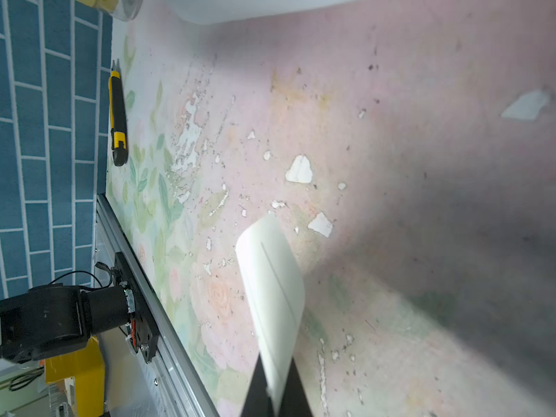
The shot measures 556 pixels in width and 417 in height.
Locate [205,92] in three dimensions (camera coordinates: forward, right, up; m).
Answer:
(0.220, -0.068, 0.101)

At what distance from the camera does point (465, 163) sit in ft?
0.323

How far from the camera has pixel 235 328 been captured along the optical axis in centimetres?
20.5

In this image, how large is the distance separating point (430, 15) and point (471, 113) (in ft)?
0.145

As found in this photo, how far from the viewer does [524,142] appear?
0.287 ft

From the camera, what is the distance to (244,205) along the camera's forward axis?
0.190 meters

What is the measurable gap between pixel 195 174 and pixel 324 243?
0.520 feet

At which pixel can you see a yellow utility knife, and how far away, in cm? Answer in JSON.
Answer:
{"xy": [117, 119], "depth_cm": 37.4}

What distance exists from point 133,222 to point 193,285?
20.5 centimetres

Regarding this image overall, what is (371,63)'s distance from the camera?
0.399 ft

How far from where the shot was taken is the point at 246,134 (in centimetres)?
18.5

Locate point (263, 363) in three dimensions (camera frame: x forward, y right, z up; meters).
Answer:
(0.075, -0.005, -0.048)

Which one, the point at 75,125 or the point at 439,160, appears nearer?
the point at 439,160

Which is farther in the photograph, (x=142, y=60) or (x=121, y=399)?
(x=121, y=399)

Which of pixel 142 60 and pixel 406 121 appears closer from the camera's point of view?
pixel 406 121

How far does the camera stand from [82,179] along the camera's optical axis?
0.525 meters

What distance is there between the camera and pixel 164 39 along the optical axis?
0.273m

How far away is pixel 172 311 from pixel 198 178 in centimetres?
17.0
